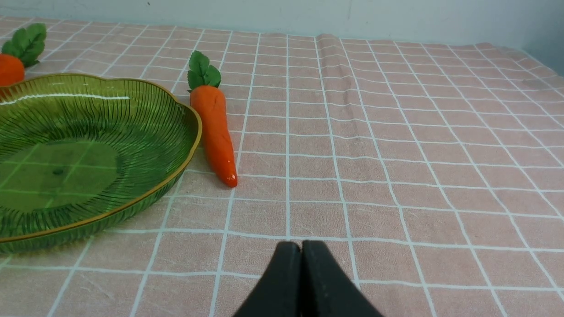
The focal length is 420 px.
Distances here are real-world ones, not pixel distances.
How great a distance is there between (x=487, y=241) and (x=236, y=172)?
0.702 ft

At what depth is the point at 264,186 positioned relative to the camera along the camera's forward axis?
1.206ft

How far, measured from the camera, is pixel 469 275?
29.9cm

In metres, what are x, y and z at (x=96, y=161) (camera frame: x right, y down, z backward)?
(-0.169, 0.003, -0.382)

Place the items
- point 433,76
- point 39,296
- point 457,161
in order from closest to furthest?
point 39,296 < point 457,161 < point 433,76

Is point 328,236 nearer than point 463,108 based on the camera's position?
Yes

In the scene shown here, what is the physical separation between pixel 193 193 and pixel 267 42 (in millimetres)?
393

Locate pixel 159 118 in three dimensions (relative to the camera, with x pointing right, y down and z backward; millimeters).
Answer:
(-124, -41, -426)

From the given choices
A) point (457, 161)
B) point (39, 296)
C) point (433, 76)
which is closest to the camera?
point (39, 296)

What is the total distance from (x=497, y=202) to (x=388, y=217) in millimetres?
107

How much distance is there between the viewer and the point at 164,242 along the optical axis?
305 mm

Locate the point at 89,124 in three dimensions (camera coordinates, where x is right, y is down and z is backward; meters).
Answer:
(-0.195, -0.035, -0.427)

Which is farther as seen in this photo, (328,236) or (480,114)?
(480,114)

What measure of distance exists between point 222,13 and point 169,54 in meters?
0.144

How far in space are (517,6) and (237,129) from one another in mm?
533

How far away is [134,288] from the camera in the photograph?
0.270 meters

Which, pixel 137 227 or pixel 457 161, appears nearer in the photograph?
pixel 137 227

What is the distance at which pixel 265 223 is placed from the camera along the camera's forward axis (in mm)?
329

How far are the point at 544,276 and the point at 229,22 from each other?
0.588 metres

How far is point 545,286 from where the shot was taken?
0.295 metres

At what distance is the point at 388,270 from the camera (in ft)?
0.975

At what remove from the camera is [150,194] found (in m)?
0.296

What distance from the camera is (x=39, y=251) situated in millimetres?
290
